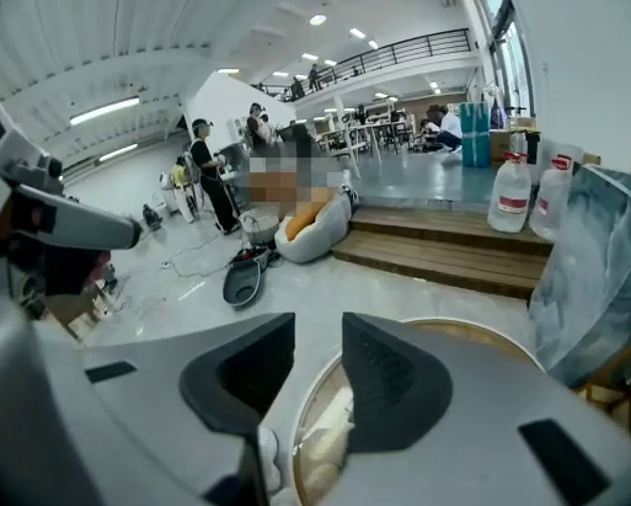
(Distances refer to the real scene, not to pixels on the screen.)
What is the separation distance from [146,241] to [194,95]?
355.3 centimetres

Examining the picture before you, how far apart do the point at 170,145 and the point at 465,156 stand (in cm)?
788.3

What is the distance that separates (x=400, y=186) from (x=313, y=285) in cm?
140.9

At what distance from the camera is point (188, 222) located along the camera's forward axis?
13.124 feet

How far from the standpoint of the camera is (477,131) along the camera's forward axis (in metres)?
1.589

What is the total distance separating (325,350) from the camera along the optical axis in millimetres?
953

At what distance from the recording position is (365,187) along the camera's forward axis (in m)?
2.049

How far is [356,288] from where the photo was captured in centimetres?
124.8

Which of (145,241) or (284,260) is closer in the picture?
(284,260)

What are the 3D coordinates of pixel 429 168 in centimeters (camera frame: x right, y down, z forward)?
(162.4, -115.5, 218.9)

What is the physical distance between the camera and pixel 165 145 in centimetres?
455.9

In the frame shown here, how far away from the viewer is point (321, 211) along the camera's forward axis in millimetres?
1438

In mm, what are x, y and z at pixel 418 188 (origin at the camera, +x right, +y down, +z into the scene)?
(1055, -627, 1662)

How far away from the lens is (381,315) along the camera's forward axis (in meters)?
1.030

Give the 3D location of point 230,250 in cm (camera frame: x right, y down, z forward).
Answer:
(-103.3, -1.3, 216.6)

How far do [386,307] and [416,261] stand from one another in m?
0.374

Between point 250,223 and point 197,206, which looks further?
point 197,206

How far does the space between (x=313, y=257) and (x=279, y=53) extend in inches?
283.75

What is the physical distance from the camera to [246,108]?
13.242 ft

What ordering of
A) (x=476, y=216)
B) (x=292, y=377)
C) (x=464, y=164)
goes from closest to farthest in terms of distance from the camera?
(x=292, y=377), (x=476, y=216), (x=464, y=164)

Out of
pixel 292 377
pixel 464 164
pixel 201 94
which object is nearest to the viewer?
pixel 292 377

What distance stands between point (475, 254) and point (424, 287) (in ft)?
1.418

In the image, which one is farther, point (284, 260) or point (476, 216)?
point (284, 260)
